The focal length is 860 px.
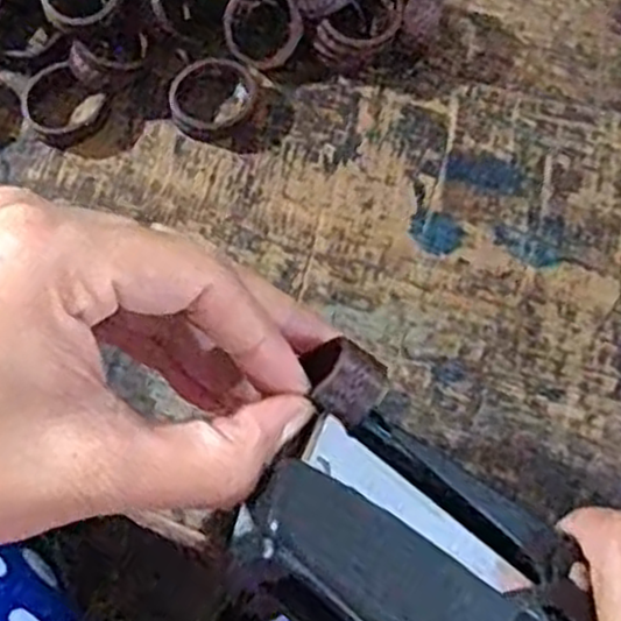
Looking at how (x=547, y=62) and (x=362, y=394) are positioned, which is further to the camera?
(x=547, y=62)

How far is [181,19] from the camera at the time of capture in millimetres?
320

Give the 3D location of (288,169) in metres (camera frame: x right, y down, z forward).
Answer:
(-0.009, -0.056, 0.334)

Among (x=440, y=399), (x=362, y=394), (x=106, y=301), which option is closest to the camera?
(x=106, y=301)

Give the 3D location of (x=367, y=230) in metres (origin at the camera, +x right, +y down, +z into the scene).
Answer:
(0.021, -0.032, 0.334)

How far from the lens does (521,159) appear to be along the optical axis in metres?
0.35

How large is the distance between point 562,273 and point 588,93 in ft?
0.26

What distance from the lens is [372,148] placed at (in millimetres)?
340

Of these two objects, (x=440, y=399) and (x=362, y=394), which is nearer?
(x=362, y=394)

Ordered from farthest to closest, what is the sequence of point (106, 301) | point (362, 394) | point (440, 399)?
point (440, 399)
point (362, 394)
point (106, 301)

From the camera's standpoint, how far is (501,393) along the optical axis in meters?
0.33

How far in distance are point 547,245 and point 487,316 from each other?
37 millimetres

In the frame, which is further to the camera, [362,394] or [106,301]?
[362,394]

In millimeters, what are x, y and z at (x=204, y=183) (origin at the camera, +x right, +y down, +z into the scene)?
(-41, -50, 330)

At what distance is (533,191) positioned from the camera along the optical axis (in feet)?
1.13

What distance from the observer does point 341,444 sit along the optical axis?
0.22 metres

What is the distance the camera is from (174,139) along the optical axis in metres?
0.33

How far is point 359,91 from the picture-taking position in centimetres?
34.5

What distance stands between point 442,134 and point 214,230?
9.9cm

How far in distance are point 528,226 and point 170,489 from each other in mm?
196

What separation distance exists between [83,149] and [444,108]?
0.15 meters

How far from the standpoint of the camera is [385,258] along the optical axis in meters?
0.33
